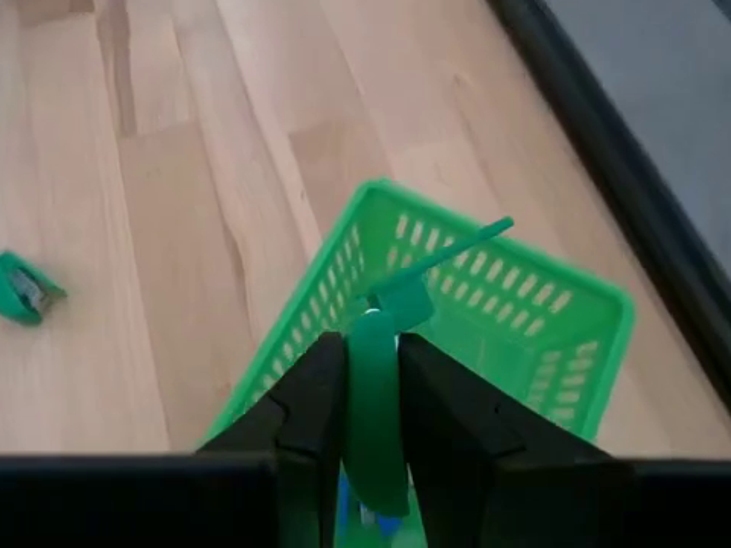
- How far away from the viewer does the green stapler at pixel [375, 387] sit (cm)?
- ~9.2 cm
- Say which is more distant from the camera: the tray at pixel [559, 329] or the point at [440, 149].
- the point at [440, 149]
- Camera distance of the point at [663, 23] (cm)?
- ~126.4 cm
